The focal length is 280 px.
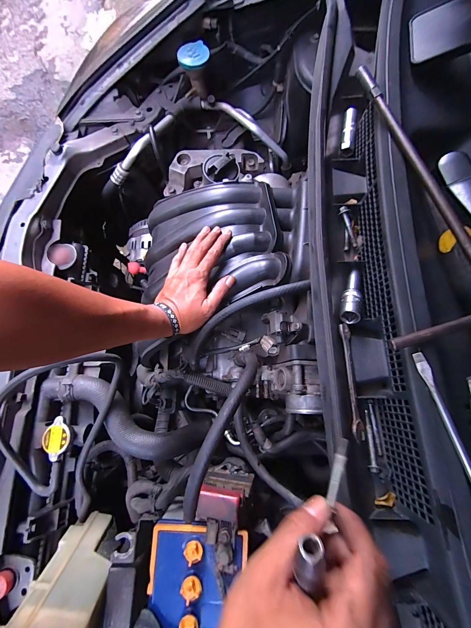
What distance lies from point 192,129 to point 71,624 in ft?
3.048

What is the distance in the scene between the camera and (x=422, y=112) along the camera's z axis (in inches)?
12.84

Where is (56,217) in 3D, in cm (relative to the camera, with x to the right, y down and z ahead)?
(-35.8, -19.4, 56.0)

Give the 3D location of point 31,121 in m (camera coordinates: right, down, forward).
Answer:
(-1.159, -1.094, 1.592)

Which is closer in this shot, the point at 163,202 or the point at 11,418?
the point at 11,418

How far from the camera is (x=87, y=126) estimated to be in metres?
0.601

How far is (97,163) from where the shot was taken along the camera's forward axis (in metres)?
0.586

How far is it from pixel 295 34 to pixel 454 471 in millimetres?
759

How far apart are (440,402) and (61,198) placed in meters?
0.694

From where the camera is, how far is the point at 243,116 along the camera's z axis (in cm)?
62.8

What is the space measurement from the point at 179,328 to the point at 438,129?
405mm

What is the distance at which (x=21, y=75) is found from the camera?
5.587 ft

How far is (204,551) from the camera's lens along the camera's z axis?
35.9 centimetres

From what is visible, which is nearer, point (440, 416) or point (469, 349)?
point (440, 416)

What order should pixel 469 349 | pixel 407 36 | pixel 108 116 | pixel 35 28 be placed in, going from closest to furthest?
1. pixel 469 349
2. pixel 407 36
3. pixel 108 116
4. pixel 35 28

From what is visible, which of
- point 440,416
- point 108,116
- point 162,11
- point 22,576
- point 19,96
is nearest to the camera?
point 440,416

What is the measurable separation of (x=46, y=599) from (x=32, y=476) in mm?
162

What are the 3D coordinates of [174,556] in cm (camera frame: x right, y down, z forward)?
(-7.9, 31.5, 36.2)

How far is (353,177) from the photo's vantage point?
14.34 inches

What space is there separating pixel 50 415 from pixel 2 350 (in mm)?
345

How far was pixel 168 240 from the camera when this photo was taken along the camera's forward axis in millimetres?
510

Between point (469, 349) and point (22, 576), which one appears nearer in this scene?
point (469, 349)

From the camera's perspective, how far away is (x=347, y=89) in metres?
0.389
